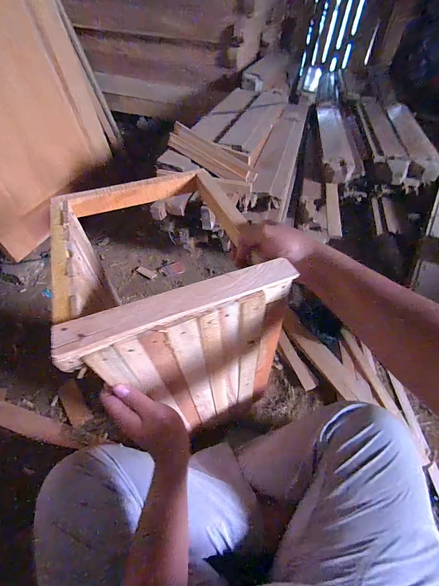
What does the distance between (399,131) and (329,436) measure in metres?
1.433

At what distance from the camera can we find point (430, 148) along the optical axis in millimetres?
1138

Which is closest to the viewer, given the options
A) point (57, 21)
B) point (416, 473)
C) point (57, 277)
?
point (57, 277)

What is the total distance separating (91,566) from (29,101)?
135.3cm

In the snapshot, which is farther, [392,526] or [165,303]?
[392,526]

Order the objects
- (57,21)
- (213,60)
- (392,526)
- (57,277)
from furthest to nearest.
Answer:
(213,60), (57,21), (392,526), (57,277)

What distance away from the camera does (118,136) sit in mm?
1841

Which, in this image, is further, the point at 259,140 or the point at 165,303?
the point at 259,140

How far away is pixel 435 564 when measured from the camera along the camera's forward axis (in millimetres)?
400

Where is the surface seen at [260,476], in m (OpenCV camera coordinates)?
(0.080, 0.359, 0.535)

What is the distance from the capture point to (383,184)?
1.077 m

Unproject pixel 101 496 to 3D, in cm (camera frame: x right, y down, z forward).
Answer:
(-18.4, 31.8, 42.6)

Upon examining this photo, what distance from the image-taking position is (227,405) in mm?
616

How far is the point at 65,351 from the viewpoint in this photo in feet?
0.954

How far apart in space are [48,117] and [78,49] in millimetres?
670

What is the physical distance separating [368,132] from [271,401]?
1.308m

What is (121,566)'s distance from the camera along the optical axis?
381 mm

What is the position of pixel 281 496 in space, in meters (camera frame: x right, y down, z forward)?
(0.113, 0.370, 0.497)

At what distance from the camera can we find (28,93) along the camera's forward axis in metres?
0.993

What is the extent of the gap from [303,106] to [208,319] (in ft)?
5.825

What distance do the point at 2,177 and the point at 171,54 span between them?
1268 mm

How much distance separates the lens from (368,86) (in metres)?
1.745

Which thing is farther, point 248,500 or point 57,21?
point 57,21
